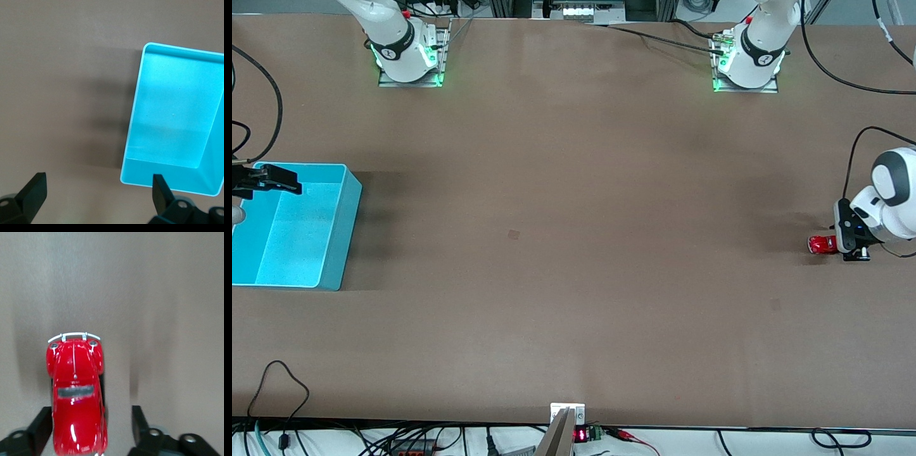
Input: How far does the toy located at (75, 390) lie from the point of view of this shot?
Output: About 13.2 cm from the camera.
Input: Does the toy located at (75, 390) lie on the left-hand or right-hand side of the gripper?
Output: Left, that's it.
